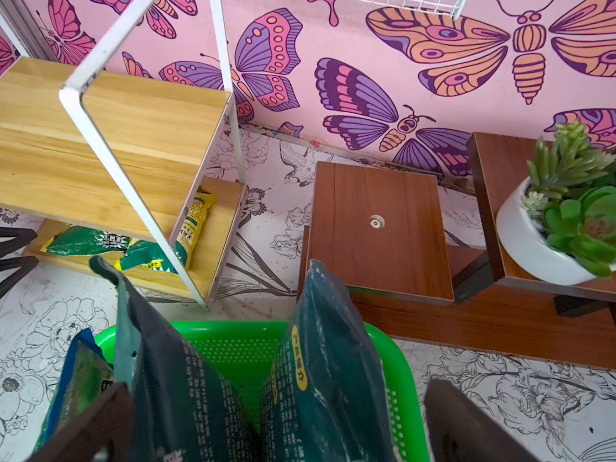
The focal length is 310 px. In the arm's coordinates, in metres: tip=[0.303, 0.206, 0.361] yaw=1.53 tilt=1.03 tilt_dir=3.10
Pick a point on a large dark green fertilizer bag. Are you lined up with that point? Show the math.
Large dark green fertilizer bag: at (331, 455)
Where the gripper would land, going straight down: (279, 418)
Error right in the image ~ 0.024 m
Error up in the image ~ -0.015 m
Image right, in the arm's axes = (cos(yaw), sin(yaw)) = (cos(1.53), sin(1.53)) = (0.041, 0.999)
Image up, in the arm's axes = (-sin(yaw), cos(yaw)) = (-0.999, 0.041)
Move = error right * image right + error up * image up = 0.024 * (0.041, 0.999) + (-0.015) * (-0.999, 0.041) = (0.016, 0.023) m
New position = tip + move = (0.303, 0.206) + (0.016, 0.023) = (0.319, 0.229) m
Distance to move = sqrt(0.016**2 + 0.023**2) = 0.028 m
Lined up (within 0.02 m)? 0.028 >= 0.02, so no
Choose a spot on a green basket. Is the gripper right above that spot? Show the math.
Green basket: at (237, 345)
Where the gripper would land, going straight down: (279, 418)
Error right in the image ~ -0.049 m
Error up in the image ~ 0.076 m
Image right, in the arm's axes = (cos(yaw), sin(yaw)) = (cos(1.53), sin(1.53)) = (0.041, 0.999)
Image up, in the arm's axes = (-sin(yaw), cos(yaw)) = (-0.999, 0.041)
Move = error right * image right + error up * image up = -0.049 * (0.041, 0.999) + 0.076 * (-0.999, 0.041) = (-0.078, -0.046) m
New position = tip + move = (0.303, 0.206) + (-0.078, -0.046) = (0.225, 0.160) m
Distance to move = sqrt((-0.078)**2 + (-0.046)**2) = 0.091 m
Lined up (within 0.02 m)? 0.091 >= 0.02, so no
